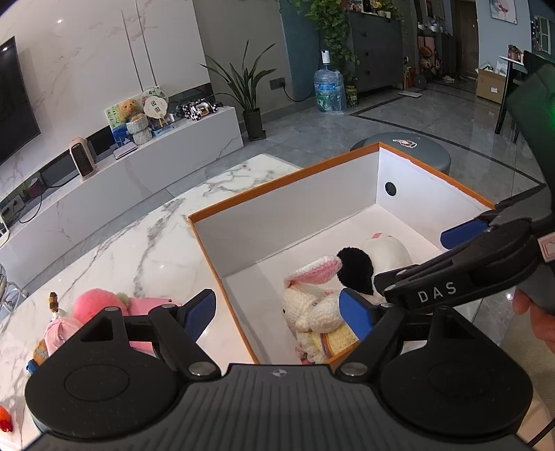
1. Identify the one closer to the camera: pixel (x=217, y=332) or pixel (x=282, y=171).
pixel (x=217, y=332)
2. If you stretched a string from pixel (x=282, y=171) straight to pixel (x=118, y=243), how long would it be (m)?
0.396 m
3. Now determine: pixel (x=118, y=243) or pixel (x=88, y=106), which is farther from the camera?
pixel (x=88, y=106)
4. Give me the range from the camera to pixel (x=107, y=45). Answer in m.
1.012 m
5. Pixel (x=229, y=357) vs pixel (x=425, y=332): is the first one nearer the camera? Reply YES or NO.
NO
